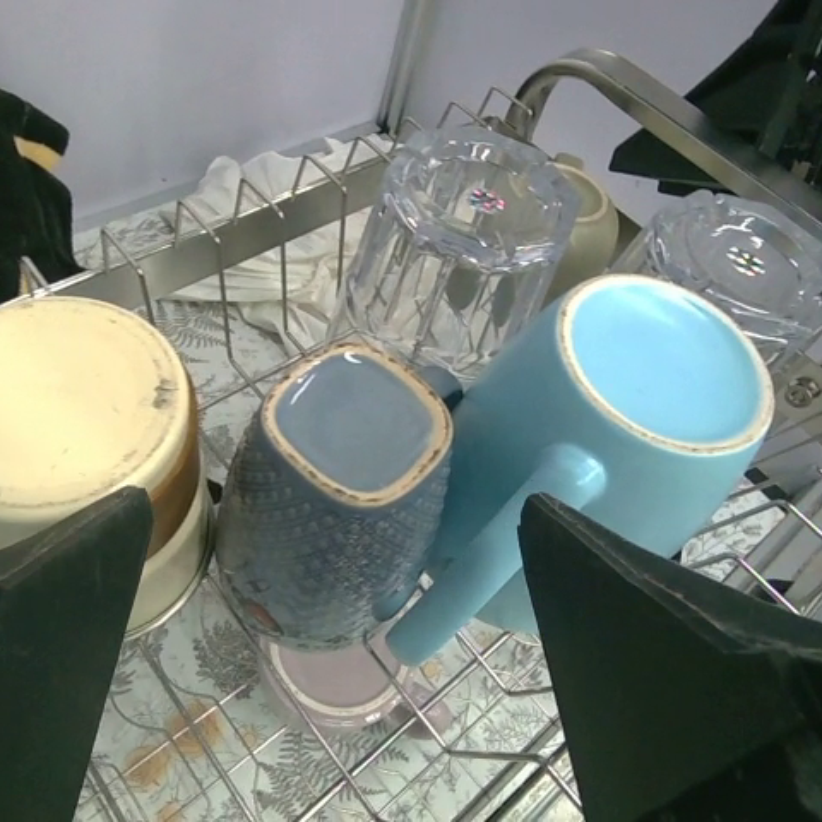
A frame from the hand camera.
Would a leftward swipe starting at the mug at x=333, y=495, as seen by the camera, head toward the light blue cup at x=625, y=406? No
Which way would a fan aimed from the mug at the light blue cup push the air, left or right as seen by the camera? Right
